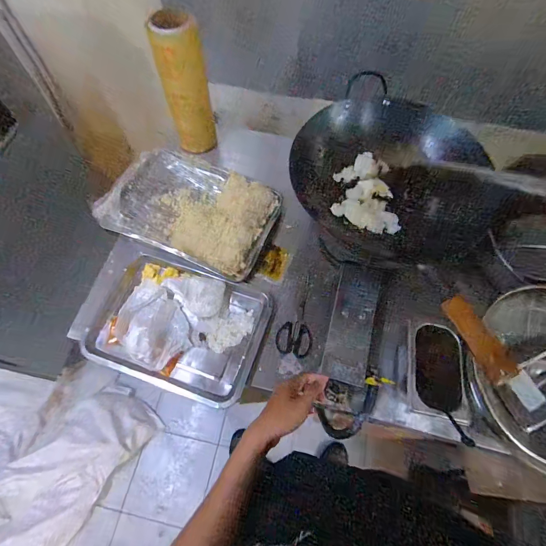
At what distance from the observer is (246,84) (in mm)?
1100

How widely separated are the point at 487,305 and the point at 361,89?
50.8cm

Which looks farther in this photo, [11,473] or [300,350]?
[11,473]

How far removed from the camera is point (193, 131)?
0.89 meters

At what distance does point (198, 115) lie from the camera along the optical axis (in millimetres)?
856

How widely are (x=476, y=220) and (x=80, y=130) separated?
143.0 cm

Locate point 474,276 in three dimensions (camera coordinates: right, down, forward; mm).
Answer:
(381, 7, 630)

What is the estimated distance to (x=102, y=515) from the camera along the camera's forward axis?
1356 mm

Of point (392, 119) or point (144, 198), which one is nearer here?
point (392, 119)

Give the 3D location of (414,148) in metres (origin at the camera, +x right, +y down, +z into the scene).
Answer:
(0.299, -0.263, 0.707)

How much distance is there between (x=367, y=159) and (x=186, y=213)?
0.45 meters

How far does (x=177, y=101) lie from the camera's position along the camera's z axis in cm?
80.4

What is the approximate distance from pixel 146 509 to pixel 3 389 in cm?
77.6

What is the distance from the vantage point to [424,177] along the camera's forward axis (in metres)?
0.71

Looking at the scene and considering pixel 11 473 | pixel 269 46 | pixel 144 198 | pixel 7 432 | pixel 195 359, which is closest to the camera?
pixel 195 359

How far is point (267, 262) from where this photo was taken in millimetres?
815

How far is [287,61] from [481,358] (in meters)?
0.98

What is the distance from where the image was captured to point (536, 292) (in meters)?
0.63

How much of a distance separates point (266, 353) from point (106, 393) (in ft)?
3.31

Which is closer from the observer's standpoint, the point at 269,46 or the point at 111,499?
the point at 269,46

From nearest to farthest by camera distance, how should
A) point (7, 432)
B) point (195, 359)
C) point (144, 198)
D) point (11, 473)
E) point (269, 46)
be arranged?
point (195, 359), point (144, 198), point (269, 46), point (11, 473), point (7, 432)

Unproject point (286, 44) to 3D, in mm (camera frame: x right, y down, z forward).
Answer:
(42, -689, 1007)

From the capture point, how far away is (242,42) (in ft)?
3.37
